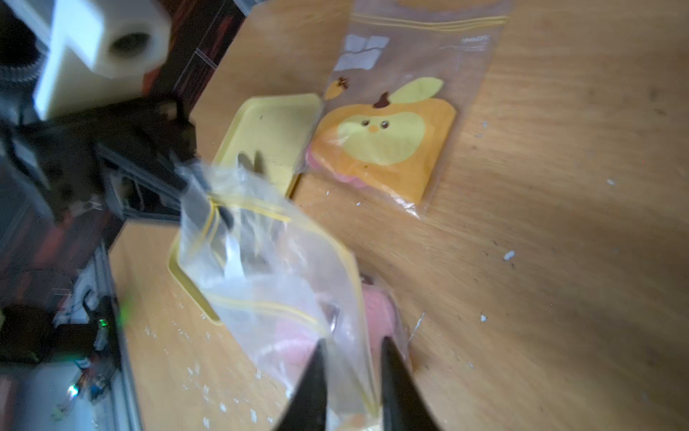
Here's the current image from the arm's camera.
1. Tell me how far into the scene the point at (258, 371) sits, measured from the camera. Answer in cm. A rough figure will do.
25 cm
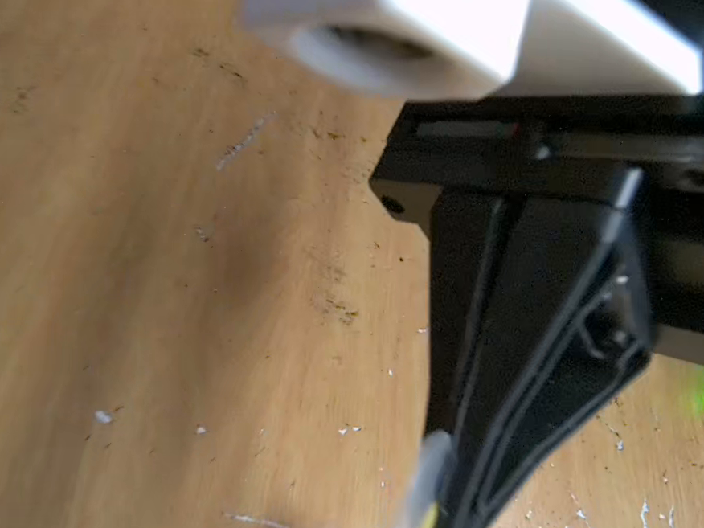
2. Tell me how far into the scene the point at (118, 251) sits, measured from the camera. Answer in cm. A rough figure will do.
29 cm
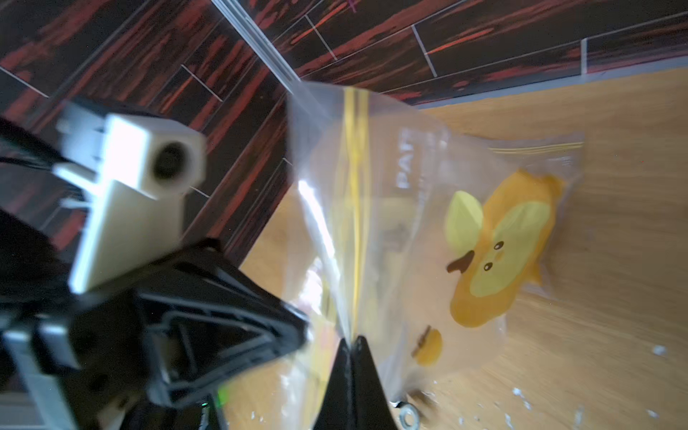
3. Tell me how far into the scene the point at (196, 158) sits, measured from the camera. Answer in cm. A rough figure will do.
12 cm
